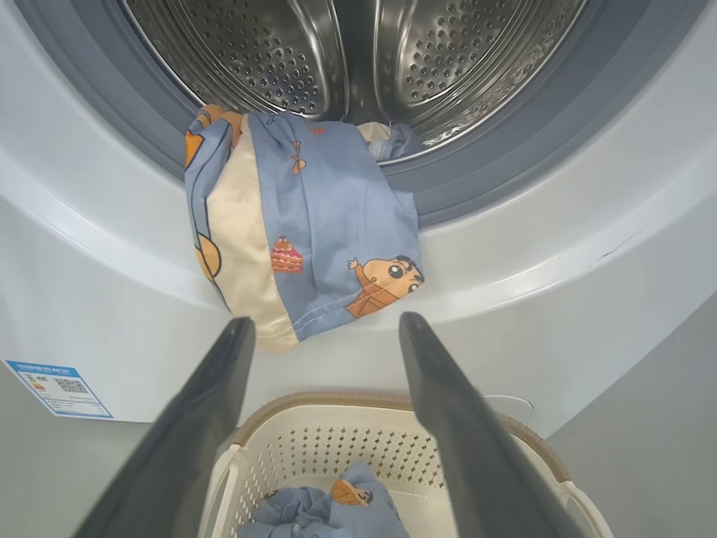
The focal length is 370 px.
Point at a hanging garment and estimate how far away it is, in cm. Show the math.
Location: (324, 323)
Opposite edges: (192, 236), (414, 202)
Apparent size = sqrt((414 - 192)^2 + (236 - 202)^2) = 225 px
Physical size ≈ 13.0 cm
Depth = focal length * physical size / apparent size = 370 * 13.0 / 225 = 21.4 cm
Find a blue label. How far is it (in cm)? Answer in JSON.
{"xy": [59, 389], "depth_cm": 35.3}
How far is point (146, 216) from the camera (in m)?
0.231
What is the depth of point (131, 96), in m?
0.197
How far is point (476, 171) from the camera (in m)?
0.212
